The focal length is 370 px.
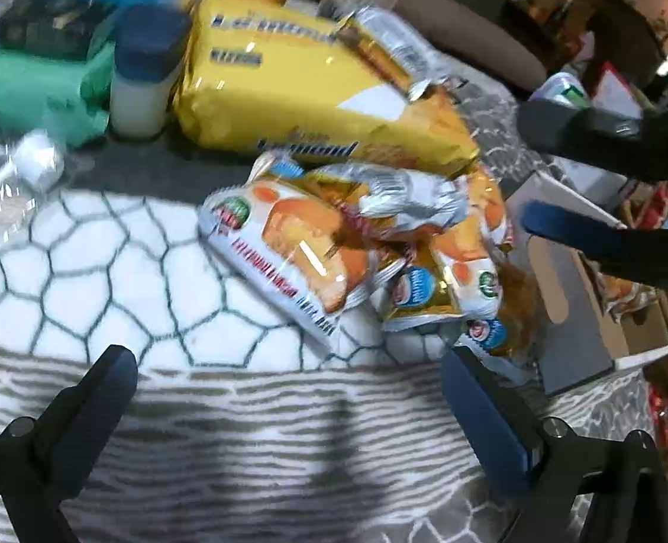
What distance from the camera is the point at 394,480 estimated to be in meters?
0.166

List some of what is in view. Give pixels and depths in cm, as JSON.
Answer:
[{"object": "worktop", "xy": [52, 279], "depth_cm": 13.6}]

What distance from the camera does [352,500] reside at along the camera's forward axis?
15.2 centimetres

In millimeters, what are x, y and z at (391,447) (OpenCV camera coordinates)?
(32, 92, 175)

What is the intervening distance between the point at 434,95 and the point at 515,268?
0.146 metres

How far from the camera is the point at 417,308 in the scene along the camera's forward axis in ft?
0.646

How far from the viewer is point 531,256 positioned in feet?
0.874

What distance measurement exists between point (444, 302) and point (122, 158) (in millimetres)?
205

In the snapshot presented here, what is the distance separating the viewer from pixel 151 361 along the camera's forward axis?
145mm

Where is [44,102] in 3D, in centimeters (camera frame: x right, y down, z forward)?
(-16.1, -9.4, 14.1)

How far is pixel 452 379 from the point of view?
0.108m

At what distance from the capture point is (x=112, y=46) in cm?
17.2

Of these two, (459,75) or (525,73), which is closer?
(459,75)

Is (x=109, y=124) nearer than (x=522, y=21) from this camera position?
Yes

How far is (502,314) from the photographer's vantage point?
0.692 feet

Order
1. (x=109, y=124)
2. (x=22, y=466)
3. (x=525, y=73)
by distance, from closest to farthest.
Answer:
(x=22, y=466), (x=109, y=124), (x=525, y=73)

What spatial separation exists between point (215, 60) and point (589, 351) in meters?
0.306

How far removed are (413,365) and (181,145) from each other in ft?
0.646
